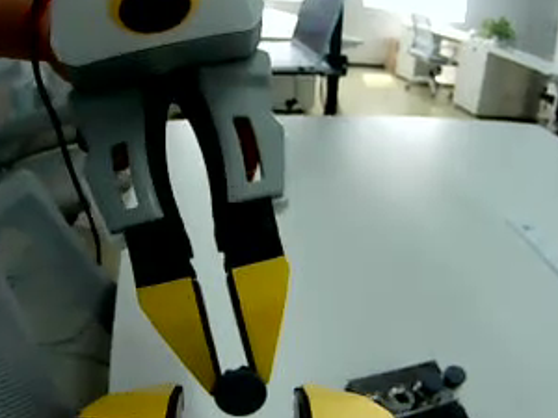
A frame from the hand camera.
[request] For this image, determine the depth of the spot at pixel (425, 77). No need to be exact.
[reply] 168 inches
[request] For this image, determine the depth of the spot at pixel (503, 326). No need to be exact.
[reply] 15 inches
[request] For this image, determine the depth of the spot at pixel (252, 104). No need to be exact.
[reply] 6 inches
